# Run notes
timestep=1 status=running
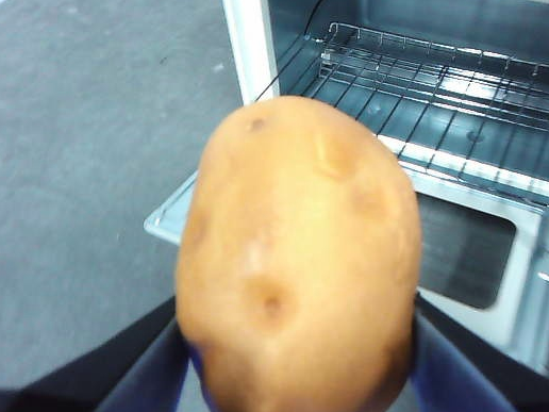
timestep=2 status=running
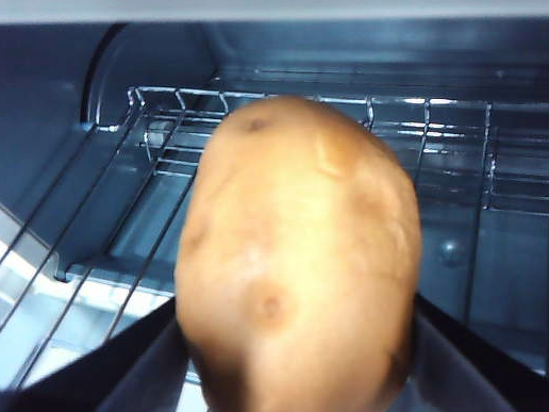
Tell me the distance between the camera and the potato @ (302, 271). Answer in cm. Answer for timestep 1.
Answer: 8.9
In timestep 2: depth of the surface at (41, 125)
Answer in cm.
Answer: 21.3
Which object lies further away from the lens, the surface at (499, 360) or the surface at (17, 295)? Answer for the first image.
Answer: surface at (17, 295)
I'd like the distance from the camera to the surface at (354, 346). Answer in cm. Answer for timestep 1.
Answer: 9.2
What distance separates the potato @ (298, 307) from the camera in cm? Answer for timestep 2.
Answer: 8.7
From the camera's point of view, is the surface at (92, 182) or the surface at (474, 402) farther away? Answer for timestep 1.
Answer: surface at (92, 182)
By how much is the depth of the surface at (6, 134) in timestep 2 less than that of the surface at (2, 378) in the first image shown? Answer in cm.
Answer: 15.9
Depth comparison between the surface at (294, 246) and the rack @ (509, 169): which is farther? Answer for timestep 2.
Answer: rack @ (509, 169)
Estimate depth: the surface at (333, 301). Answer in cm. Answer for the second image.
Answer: 8.8
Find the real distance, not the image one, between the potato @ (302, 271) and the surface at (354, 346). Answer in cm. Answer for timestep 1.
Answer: 1.9
